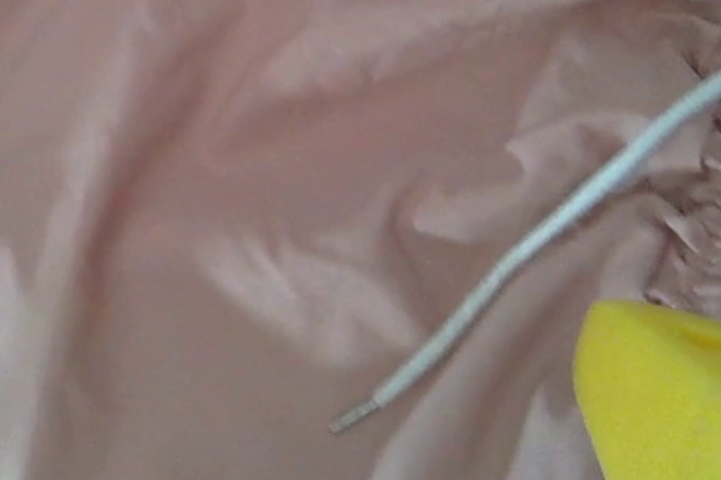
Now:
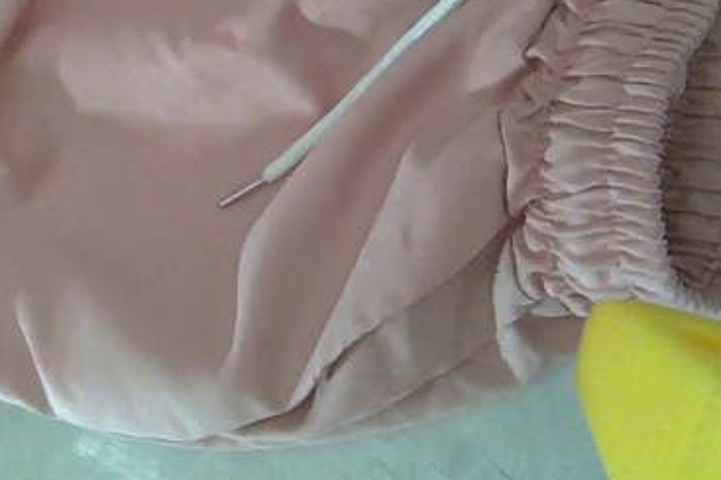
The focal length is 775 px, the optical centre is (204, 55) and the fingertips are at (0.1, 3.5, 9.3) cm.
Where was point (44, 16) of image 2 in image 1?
[129, 215]
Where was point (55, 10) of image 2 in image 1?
[144, 210]
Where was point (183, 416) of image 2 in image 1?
out of view
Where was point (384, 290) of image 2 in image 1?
out of view
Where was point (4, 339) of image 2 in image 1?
out of view
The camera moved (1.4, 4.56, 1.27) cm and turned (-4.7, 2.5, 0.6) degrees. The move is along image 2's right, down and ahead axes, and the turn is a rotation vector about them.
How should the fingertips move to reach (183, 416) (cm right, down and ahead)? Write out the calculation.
In image 1: out of view, so can't triangulate
Depth ≈ 24.4 cm
Right of the camera = (x - centre x) * depth / focal length = (183 - 204) * 24.4 / 775 = -0.7 cm
Down from the camera = (y - centre y) * depth / focal length = (416 - 55) * 24.4 / 775 = 11.4 cm
From the fingertips = (right, down, depth) - fingertips = (-0.7, 11.4, 24.4) - (0.1, 3.5, 9.3) = (-0.8, 7.9, 15.1) cm
Between the fingers? no
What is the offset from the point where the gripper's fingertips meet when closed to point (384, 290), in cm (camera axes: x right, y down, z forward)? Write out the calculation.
In image 1: out of view, so can't triangulate
Depth ≈ 20.7 cm
Right of the camera = (x - centre x) * depth / focal length = (384 - 204) * 20.7 / 775 = 4.8 cm
Down from the camera = (y - centre y) * depth / focal length = (290 - 55) * 20.7 / 775 = 6.3 cm
From the fingertips = (right, down, depth) - fingertips = (4.8, 6.3, 20.7) - (0.1, 3.5, 9.3) = (4.7, 2.8, 11.4) cm
Between the fingers? no
